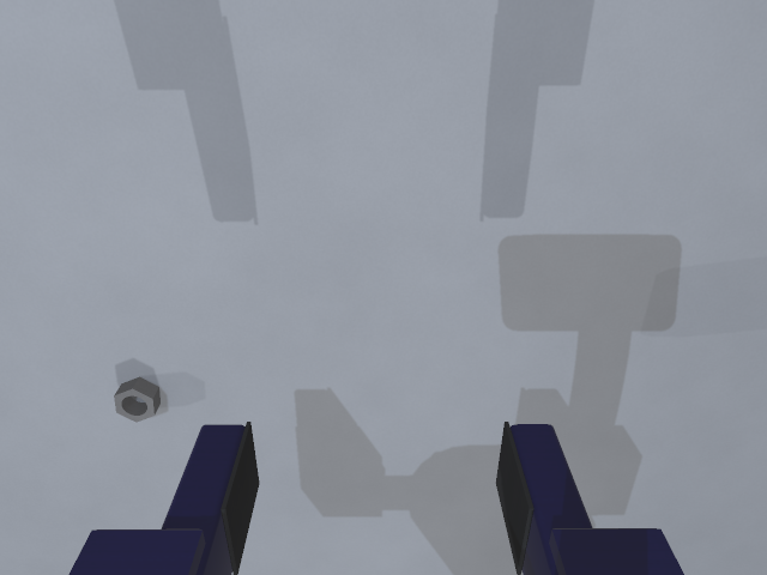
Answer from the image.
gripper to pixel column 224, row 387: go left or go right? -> left
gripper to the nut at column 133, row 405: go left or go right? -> left
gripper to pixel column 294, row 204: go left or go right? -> left
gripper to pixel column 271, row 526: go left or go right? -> left
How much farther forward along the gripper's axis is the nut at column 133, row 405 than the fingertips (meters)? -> 0.045 m
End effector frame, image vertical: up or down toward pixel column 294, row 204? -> up
